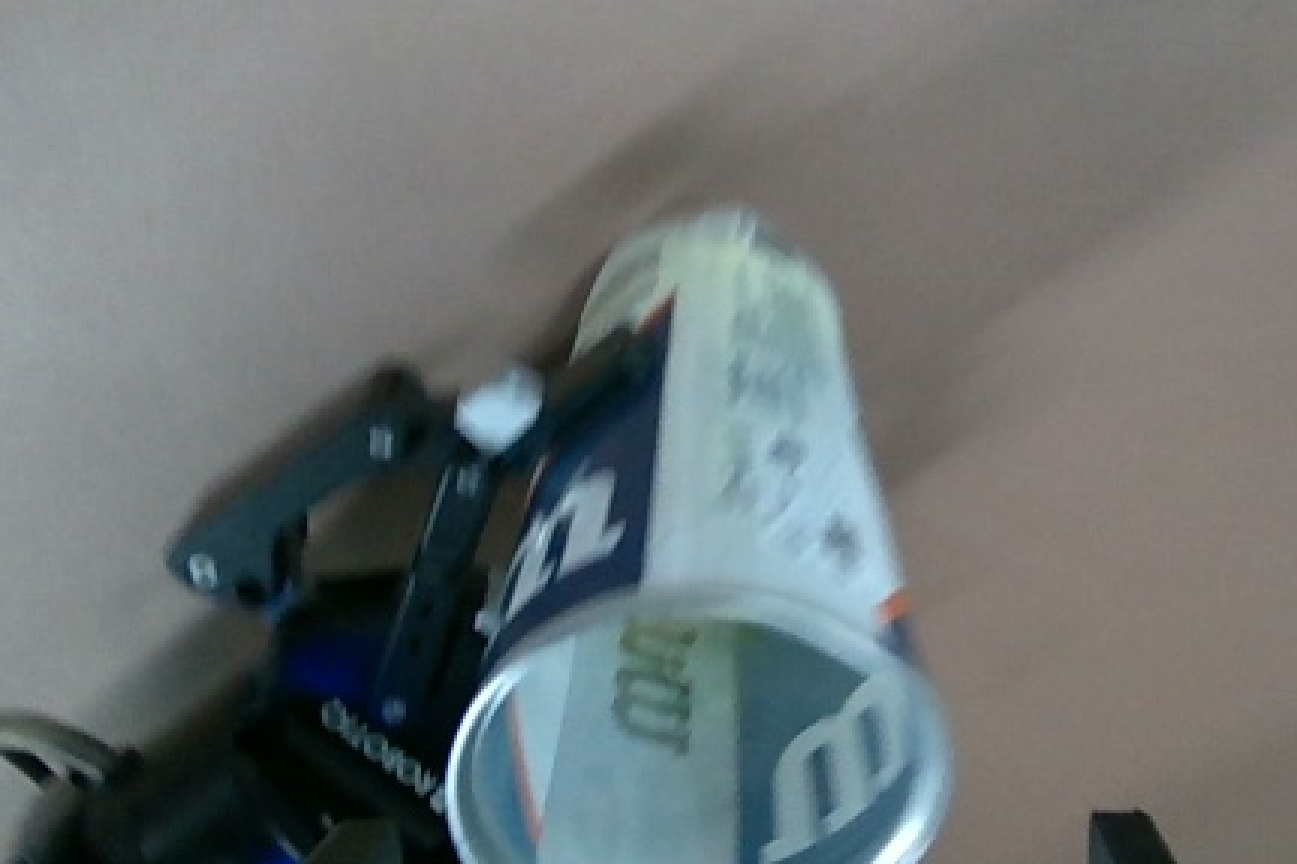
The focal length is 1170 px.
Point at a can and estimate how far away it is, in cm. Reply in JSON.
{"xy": [702, 760], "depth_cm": 24.8}
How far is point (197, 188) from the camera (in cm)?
32.9
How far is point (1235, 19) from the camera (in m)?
0.34
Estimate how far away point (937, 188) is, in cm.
35.4
